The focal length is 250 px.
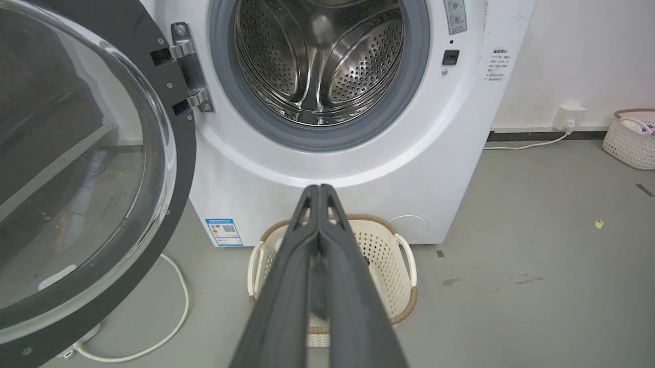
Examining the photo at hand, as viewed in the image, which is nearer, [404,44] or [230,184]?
[404,44]

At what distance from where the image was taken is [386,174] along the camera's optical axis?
49.5 centimetres

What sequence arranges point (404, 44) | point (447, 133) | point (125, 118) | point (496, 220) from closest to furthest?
point (125, 118)
point (404, 44)
point (447, 133)
point (496, 220)

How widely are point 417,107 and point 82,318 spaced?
1.837 feet

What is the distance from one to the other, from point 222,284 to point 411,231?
0.48 m

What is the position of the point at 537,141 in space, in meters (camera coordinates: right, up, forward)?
(0.902, 0.158, 1.017)

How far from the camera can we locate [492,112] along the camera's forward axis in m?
0.41

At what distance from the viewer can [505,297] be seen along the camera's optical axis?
550 millimetres

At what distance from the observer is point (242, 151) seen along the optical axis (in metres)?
0.49

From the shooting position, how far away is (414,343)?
0.49m

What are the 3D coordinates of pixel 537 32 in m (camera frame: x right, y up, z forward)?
(0.712, 0.487, 0.783)

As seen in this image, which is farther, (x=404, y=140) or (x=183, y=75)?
(x=404, y=140)

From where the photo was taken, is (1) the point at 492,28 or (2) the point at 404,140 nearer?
(1) the point at 492,28

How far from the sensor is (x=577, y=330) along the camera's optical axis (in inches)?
18.99

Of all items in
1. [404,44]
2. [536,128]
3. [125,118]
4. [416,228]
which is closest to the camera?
[125,118]

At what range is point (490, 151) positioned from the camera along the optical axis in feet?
3.25

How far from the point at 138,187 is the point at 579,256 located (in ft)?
3.22

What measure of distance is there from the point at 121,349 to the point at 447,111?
80.9 cm

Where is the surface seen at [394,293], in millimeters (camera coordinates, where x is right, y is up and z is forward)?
(144, -237, 509)

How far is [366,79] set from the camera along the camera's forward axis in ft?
1.37

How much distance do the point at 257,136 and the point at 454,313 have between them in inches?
21.99

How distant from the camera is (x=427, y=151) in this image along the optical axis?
1.505 ft

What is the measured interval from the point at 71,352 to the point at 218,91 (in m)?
0.64
